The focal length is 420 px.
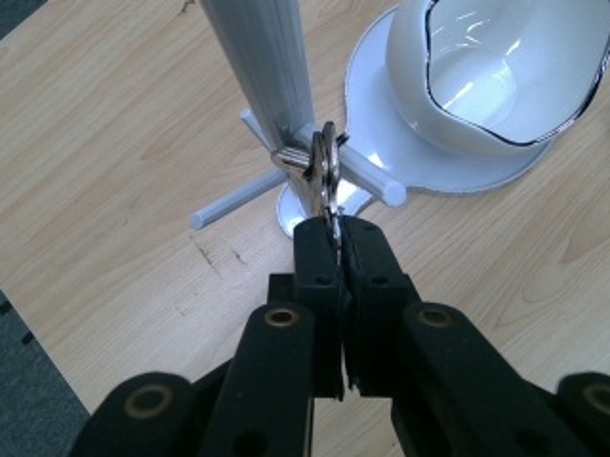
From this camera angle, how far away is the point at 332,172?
0.310ft

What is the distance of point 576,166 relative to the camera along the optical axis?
0.325 meters

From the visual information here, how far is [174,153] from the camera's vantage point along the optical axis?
0.344m

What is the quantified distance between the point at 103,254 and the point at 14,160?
0.121 m

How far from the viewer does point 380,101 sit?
32.8 centimetres

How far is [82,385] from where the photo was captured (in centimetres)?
31.9

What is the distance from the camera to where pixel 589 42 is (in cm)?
26.7

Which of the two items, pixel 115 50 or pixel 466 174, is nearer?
pixel 466 174

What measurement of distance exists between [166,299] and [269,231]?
0.098 meters

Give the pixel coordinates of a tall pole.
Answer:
(264, 67)

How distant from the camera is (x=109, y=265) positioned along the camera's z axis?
332 millimetres

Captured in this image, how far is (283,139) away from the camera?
0.376 feet

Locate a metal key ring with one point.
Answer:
[325, 170]

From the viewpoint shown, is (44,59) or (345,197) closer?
(345,197)

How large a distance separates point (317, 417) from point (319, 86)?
0.262 metres

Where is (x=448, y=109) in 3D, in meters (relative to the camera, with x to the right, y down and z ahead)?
(0.111, -0.092, 0.322)

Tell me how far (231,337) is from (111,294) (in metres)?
0.105

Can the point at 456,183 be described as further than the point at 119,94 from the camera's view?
No

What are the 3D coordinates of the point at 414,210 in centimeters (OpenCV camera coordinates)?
(8.5, -1.4, 32.6)
